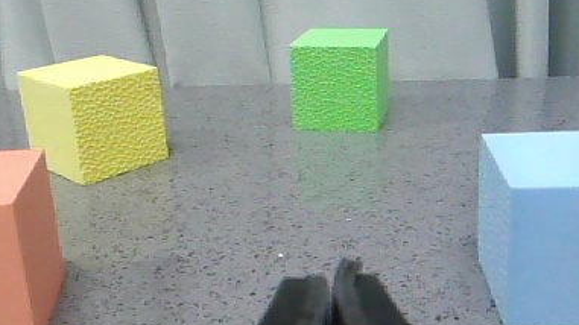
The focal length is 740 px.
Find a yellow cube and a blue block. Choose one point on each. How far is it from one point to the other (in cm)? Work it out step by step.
Yellow cube: pixel (94, 108), depth ≈ 43.5 cm
Blue block: pixel (578, 207), depth ≈ 26.9 cm
Difference in the image plane ≈ 23.0 cm
Depth difference = 43.5 − 26.9 = 16.6 cm
Total distance = √(difference in the image plane² + depth difference²) = √(23.0² + 16.6²) = 28.4 cm
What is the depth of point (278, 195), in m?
0.418
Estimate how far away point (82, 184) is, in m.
0.443
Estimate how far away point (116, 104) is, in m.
0.445
